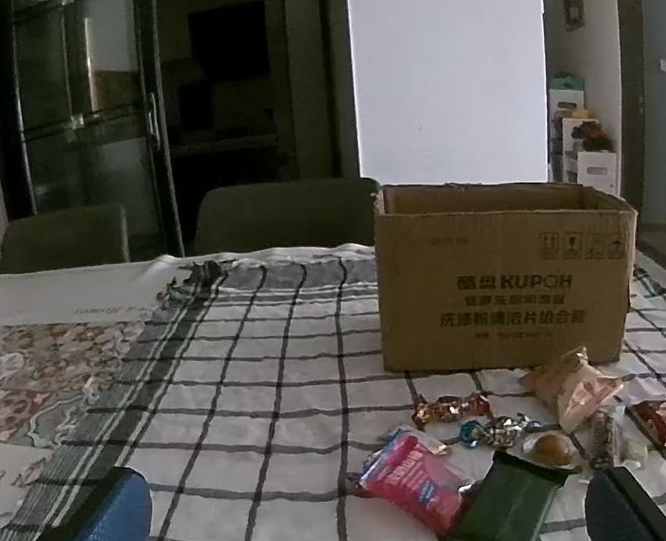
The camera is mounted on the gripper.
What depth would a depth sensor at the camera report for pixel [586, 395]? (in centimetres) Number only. 37.5
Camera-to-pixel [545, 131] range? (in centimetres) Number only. 154.0
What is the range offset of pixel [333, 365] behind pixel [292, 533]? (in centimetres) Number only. 21.1
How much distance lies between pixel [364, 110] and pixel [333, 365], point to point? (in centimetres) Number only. 122.6
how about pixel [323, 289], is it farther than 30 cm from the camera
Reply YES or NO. YES
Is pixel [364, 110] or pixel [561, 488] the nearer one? pixel [561, 488]
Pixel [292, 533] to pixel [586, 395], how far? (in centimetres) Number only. 24.9
